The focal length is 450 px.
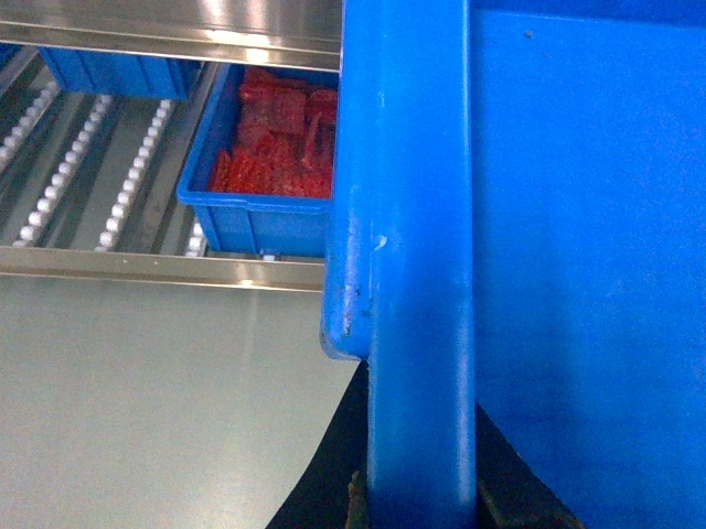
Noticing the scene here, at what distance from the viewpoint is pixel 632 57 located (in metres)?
0.25

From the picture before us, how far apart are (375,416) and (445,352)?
14 mm

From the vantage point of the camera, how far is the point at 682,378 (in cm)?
22.4

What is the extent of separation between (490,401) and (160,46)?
0.53 metres

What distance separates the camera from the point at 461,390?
0.218 feet

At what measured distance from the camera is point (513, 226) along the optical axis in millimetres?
225

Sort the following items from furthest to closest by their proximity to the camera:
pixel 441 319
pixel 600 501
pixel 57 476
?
pixel 57 476, pixel 600 501, pixel 441 319

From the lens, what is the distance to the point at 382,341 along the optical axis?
67mm

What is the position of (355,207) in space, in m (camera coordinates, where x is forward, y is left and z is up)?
(0.071, 0.001, 0.011)

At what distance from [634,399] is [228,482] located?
2.918 feet

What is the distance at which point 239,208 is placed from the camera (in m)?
0.76

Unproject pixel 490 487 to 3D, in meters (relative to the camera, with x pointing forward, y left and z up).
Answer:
(0.067, -0.019, -0.032)

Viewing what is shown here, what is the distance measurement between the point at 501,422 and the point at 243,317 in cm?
88.0

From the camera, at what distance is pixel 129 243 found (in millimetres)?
868

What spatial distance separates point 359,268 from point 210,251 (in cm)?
84.4

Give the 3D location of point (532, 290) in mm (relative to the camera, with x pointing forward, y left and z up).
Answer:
(220, -83, -8)

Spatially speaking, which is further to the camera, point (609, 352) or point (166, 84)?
point (166, 84)

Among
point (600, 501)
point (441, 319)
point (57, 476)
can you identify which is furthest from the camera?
point (57, 476)

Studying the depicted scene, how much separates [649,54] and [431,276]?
0.27 m

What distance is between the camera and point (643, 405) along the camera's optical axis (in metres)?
0.23

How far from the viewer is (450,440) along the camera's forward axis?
6.5cm

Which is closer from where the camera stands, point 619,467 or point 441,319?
point 441,319

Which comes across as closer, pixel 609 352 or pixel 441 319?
pixel 441 319
